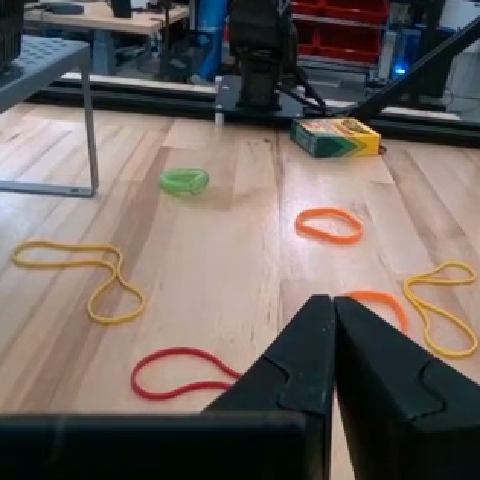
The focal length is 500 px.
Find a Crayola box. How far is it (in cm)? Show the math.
Location: (337, 137)
Endpoints: (293, 139), (380, 136)
Size in pixels = sqrt((380 - 293)^2 + (139 - 136)^2) = 87 px
Physical size: about 11.2 cm
Depth = focal length * physical size / size in pixels = 500 * 11.2 / 87 = 64.4 cm
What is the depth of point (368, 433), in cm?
7.6
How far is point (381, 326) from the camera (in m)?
0.087
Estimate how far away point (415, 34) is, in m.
3.661
